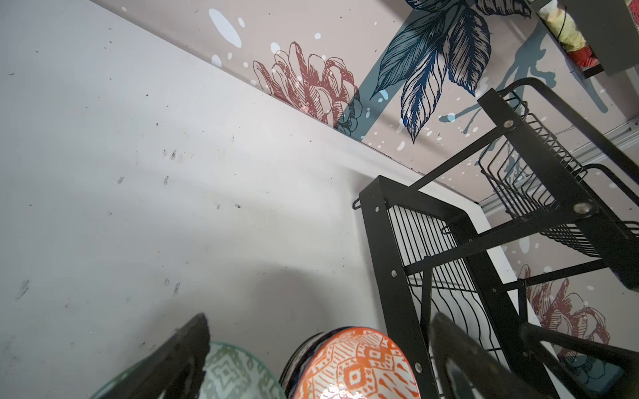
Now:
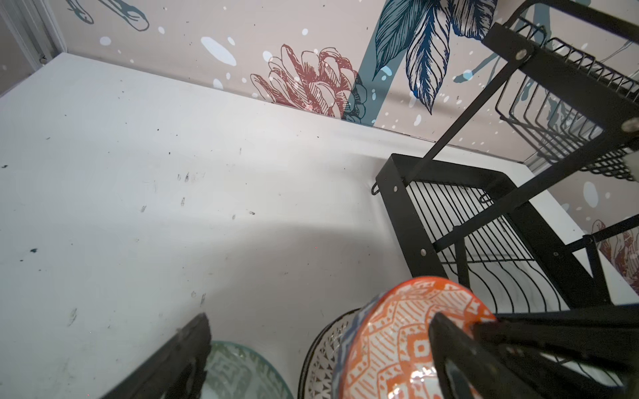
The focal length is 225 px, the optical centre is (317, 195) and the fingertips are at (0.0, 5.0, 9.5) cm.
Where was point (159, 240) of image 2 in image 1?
[135, 218]
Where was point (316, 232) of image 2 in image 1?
[297, 236]
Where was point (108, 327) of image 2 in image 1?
[66, 306]
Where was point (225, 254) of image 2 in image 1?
[205, 245]
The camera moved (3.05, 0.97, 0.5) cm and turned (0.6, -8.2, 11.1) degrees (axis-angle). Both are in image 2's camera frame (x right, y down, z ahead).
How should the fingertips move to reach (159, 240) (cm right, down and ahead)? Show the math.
Match in image 1: (135, 218)
Lens distortion: small
With the camera's turn undone = (135, 218) rotated by (-0.6, 8.2, -11.1) degrees = (190, 247)
Shift in x = 190 − 159 = 31 px
Pixels from centre = 190 − 317 = -127 px
Depth = (focal length × move right − pixels from centre × move ahead) / shift = (225 × 3.05 − (-127) × 0.5) / 31 = (686.25 − (-63.5)) / 31 = 749.75 / 31 = 24.2 cm
Right of the camera ≈ -17.1 cm
Down from the camera ≈ 4.6 cm
Offset = (right, down, depth) − fingertips = (-17.1, 4.6, 24.2) − (0.0, 5.0, 9.5) = (-17.1, -0.4, 14.7) cm
Would the fingertips close on that exact spot? no
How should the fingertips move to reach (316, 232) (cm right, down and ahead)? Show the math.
Match in image 1: (297, 236)
Lens distortion: small
With the camera's turn undone = (297, 236) rotated by (-0.6, 8.2, -11.1) degrees = (338, 238)
Shift in x = 338 − 316 = 22 px
Pixels from centre = 338 − 317 = 21 px
Depth = (focal length × move right − pixels from centre × move ahead) / shift = (225 × 3.05 − 21 × 0.5) / 22 = (686.25 − 10.5) / 22 = 675.75 / 22 = 30.7 cm
Right of the camera ≈ -0.3 cm
Down from the camera ≈ 4.8 cm
Offset = (right, down, depth) − fingertips = (-0.3, 4.8, 30.7) − (0.0, 5.0, 9.5) = (-0.3, -0.2, 21.2) cm
Would the fingertips close on that exact spot? no
